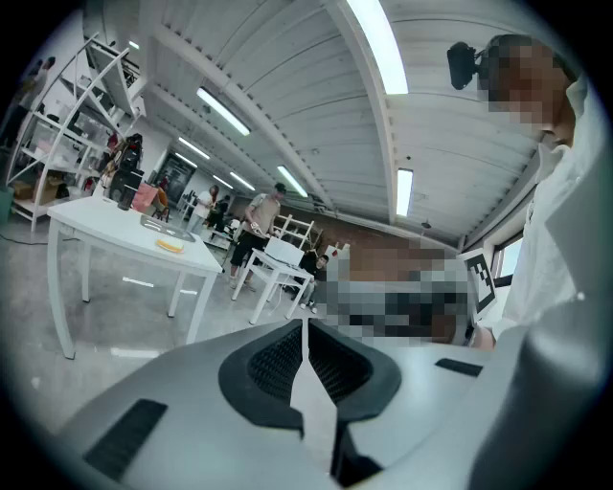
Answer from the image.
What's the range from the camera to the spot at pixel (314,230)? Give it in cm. 446.0cm.
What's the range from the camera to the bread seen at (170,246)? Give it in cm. 49.3cm.
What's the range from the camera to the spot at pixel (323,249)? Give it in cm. 430.3cm.
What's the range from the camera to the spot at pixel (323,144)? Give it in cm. 232.3cm.
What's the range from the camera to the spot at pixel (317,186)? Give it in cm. 372.6cm.
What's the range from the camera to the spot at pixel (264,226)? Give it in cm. 216.1cm.
